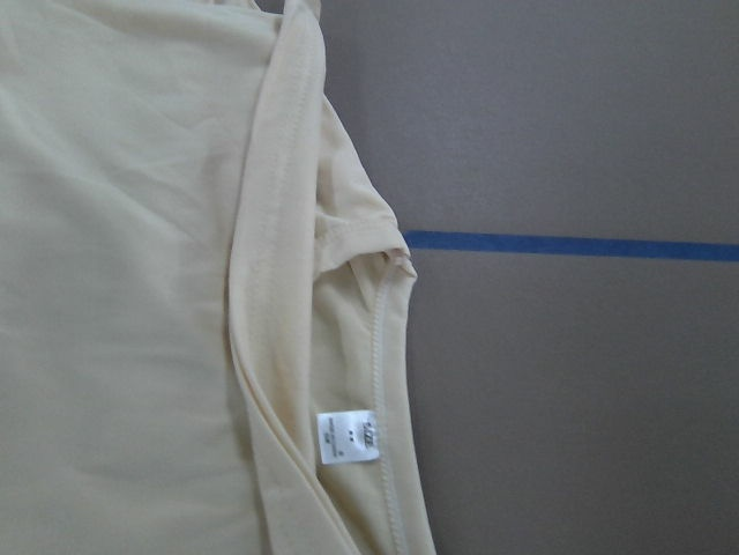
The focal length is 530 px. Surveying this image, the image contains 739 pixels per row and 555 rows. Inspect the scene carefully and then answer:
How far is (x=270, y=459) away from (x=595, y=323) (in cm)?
16.7

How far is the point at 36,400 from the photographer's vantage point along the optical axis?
0.689ft

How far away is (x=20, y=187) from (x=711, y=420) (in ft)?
1.123

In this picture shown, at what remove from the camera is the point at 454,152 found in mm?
292

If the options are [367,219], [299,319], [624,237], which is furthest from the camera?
[624,237]

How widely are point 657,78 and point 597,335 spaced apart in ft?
0.580

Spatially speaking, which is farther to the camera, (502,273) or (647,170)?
(647,170)

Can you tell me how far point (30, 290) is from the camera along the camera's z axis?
0.228 meters

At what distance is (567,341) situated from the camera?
25.9cm

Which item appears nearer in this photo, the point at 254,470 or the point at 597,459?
the point at 254,470

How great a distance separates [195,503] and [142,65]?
0.719 ft

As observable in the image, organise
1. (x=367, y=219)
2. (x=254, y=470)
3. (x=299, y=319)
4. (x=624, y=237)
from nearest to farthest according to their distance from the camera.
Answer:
(x=254, y=470) → (x=299, y=319) → (x=367, y=219) → (x=624, y=237)

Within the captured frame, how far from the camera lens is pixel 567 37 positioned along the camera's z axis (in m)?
0.331

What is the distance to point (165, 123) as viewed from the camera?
27.2 centimetres

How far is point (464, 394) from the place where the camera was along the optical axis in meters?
0.244

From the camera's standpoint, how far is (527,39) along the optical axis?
0.327m

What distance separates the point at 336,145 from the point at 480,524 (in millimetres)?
191

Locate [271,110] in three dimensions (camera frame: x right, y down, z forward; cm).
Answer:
(-5.2, -8.7, 28.2)

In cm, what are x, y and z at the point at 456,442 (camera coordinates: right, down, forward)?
(3.8, 7.4, 23.6)

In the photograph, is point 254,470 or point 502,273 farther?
point 502,273

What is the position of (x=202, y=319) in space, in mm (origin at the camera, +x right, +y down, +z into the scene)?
(-73, 19, 233)

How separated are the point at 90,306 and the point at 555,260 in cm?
22.1

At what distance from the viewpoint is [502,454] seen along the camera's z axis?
9.32 inches
